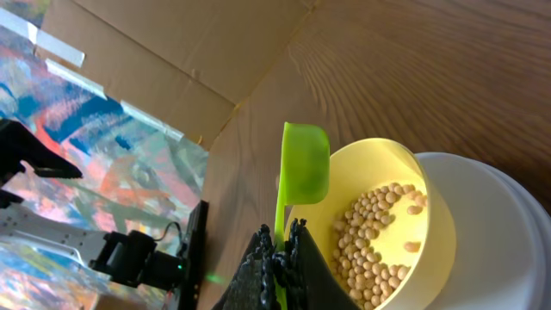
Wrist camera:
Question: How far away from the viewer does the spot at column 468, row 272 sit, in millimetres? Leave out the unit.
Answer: 145

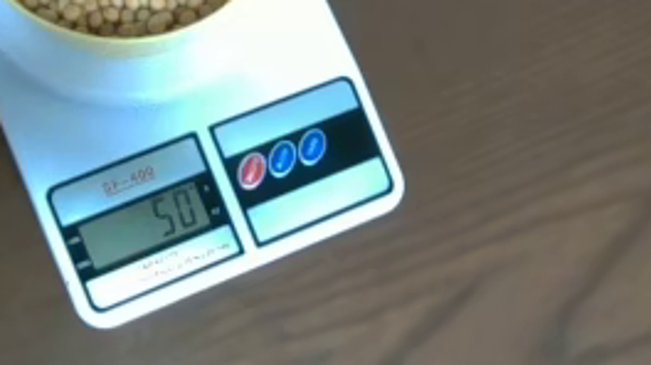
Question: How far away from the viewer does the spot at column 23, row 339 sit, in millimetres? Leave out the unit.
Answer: 316

